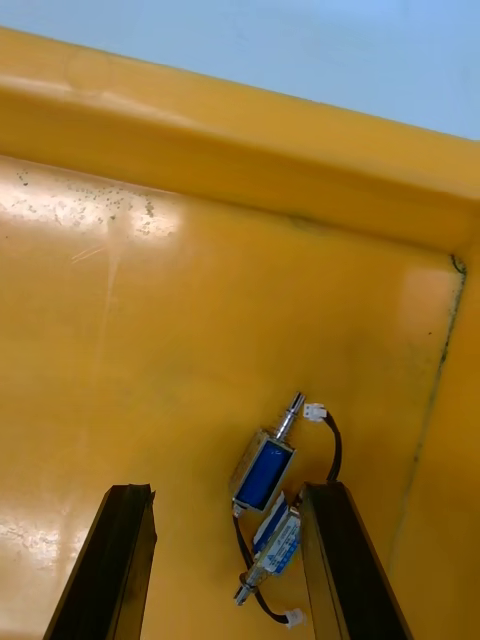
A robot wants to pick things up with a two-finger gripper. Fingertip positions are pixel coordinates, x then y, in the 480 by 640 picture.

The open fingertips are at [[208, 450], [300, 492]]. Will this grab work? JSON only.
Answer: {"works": false, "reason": "blocked"}

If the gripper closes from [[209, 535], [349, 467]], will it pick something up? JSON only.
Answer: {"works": false, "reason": "slips"}

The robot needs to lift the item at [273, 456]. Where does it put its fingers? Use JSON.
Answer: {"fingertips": [[193, 458], [322, 457]]}

